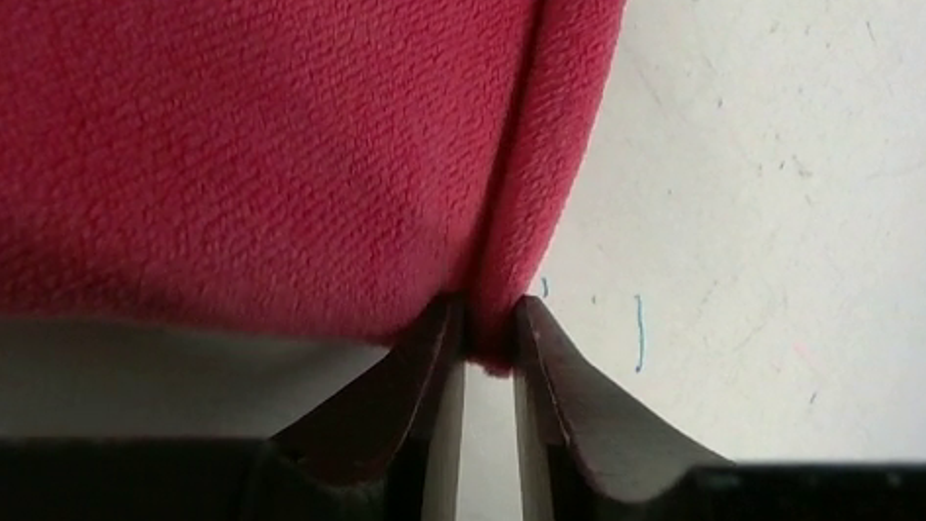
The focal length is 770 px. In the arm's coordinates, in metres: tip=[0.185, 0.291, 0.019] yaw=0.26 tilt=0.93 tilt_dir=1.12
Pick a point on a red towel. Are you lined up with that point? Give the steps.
Red towel: at (206, 14)
Spot straight below the gripper: (485, 314)
Gap right in the picture ≈ -0.050 m
Gap up in the picture ≈ 0.055 m
Picture right, in the arm's axes = (cos(yaw), sin(yaw)) = (cos(0.26), sin(0.26)) = (0.966, 0.257)
Picture up, in the arm's axes = (-sin(yaw), cos(yaw)) = (-0.257, 0.966)
Move = gap right × picture right + gap up × picture up = -0.050 × (0.966, 0.257) + 0.055 × (-0.257, 0.966) = (-0.062, 0.040) m
New position = tip + move = (0.185, 0.291) + (-0.062, 0.040) = (0.123, 0.331) m
Distance to move = √((-0.062)² + 0.040²) = 0.074 m
Lined up (within 0.02 m)? 0.074 ≥ 0.02, so no
